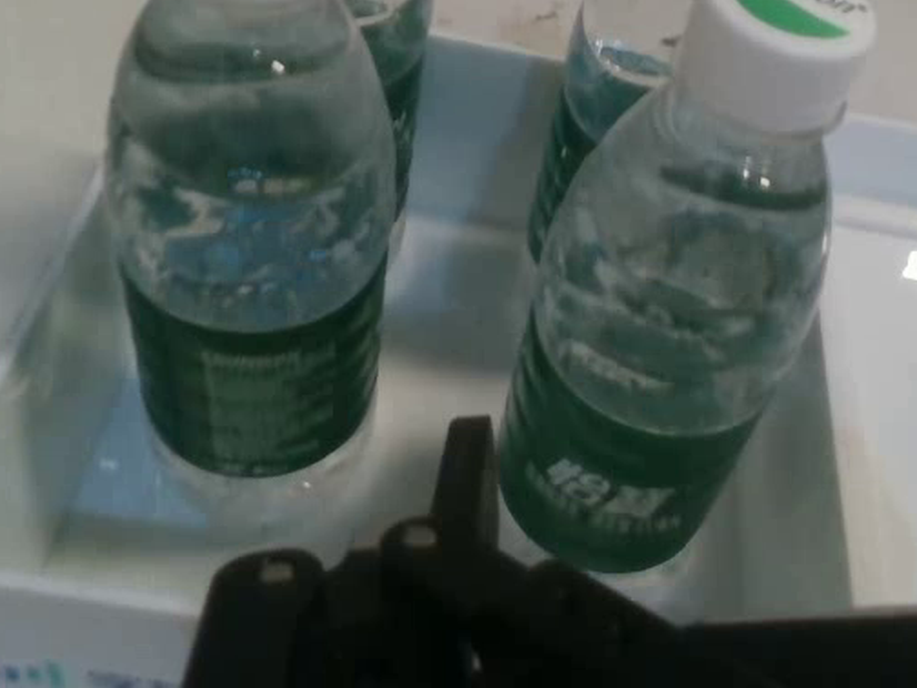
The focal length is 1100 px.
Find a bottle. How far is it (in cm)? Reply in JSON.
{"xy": [681, 270], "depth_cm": 21.4}
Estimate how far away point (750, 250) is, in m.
0.212
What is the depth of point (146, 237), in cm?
21.9
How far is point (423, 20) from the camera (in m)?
0.297
